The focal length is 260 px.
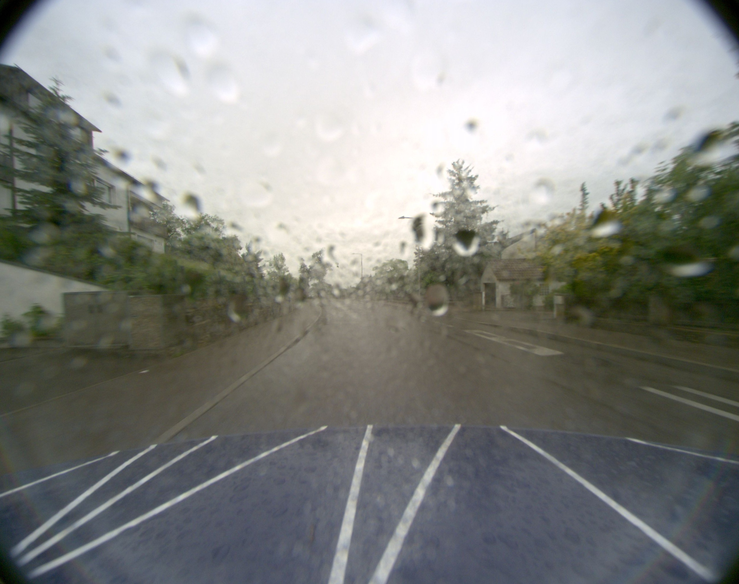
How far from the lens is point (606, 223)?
914cm

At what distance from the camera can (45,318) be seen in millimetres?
6342

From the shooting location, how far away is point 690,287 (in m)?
6.65

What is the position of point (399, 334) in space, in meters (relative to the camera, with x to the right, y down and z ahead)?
(1.14, 1.56, 10.24)

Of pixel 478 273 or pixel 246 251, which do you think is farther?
pixel 246 251

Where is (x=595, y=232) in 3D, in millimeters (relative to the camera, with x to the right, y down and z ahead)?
(7439, -2056, 8616)

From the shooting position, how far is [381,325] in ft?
42.3

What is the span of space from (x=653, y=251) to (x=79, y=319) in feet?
49.9

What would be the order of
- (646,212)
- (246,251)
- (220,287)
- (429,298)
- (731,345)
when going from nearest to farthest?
(731,345) < (646,212) < (220,287) < (429,298) < (246,251)

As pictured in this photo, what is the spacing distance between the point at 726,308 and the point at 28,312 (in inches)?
653

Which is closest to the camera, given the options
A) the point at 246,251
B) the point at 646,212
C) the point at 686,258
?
the point at 686,258

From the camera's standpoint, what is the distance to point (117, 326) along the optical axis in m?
5.87

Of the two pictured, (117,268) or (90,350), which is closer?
(90,350)

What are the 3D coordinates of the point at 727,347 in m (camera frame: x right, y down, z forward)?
(7.75, 1.15, 5.65)

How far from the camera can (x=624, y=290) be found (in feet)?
26.8

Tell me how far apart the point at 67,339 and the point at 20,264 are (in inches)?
101

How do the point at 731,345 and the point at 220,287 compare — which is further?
the point at 220,287

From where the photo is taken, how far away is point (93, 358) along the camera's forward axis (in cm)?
581

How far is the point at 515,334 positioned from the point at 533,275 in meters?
14.8

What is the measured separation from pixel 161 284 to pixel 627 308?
46.7ft

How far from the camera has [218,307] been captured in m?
9.14

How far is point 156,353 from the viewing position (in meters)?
5.93

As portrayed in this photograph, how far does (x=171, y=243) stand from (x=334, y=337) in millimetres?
69413
